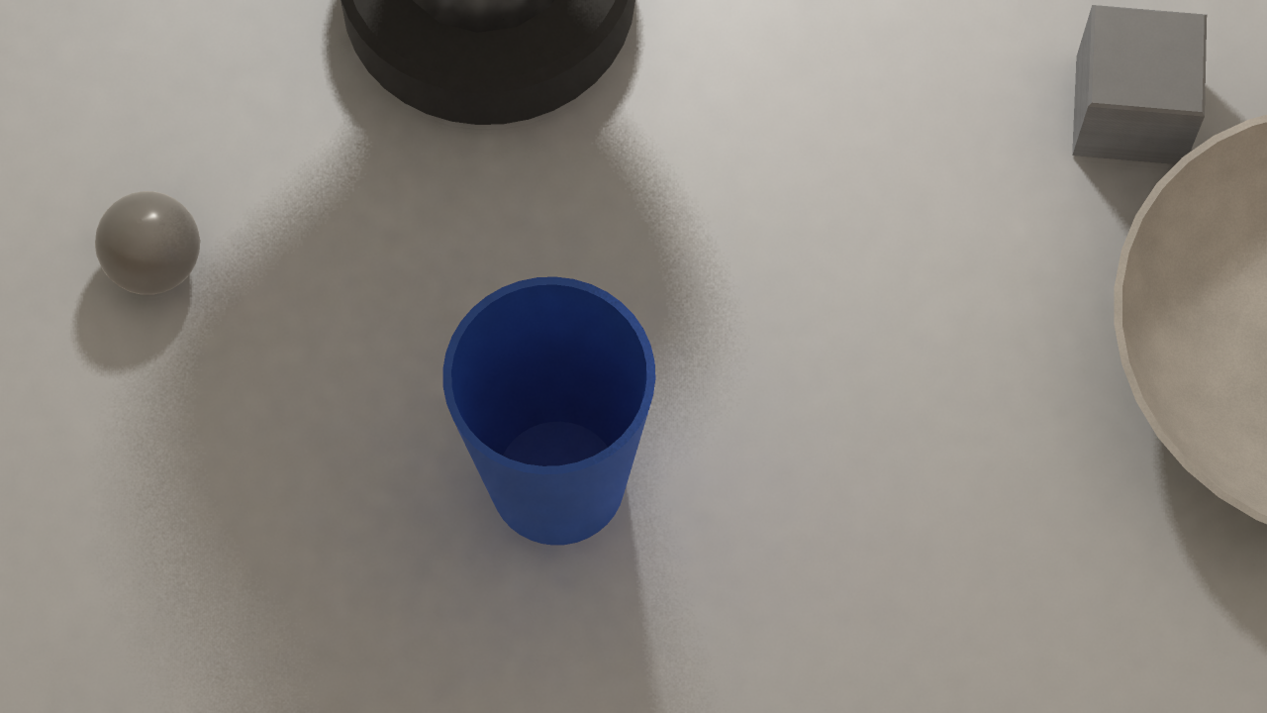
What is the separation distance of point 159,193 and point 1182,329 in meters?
0.395

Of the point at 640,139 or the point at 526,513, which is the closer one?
the point at 526,513

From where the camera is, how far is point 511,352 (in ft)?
3.307

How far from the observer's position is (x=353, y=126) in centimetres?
111.8

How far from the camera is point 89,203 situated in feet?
3.627

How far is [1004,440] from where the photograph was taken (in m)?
1.067

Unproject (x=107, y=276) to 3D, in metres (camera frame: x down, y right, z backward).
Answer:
(-0.031, -0.205, -1.094)

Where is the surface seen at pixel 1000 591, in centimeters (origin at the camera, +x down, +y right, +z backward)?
(8.8, 13.7, -104.4)

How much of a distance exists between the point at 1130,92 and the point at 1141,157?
0.139 ft

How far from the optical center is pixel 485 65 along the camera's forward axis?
1.089 m

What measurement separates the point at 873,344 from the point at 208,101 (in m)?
0.283

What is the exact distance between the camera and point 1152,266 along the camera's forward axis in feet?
3.501

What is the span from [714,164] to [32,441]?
0.937 ft

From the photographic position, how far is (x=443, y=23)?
1.095 m

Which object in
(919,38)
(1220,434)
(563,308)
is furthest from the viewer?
(919,38)

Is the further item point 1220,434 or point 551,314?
point 1220,434

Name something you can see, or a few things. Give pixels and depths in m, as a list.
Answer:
- block (1139, 84): 1.074 m
- cup (550, 403): 1.053 m

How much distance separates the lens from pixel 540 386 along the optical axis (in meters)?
1.039
